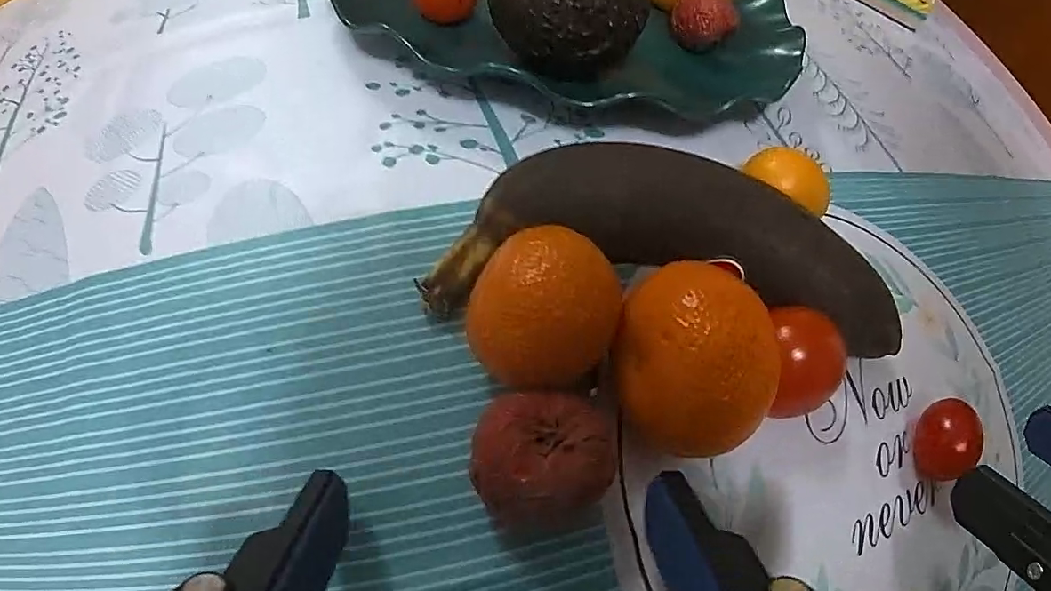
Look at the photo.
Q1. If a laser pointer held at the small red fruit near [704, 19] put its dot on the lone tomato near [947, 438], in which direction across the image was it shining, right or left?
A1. Right.

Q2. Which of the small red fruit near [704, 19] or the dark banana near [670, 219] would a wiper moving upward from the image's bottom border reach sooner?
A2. The dark banana.

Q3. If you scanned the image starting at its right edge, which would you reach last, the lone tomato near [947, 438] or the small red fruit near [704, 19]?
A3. The small red fruit.

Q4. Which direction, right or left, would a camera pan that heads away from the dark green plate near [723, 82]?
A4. Left.

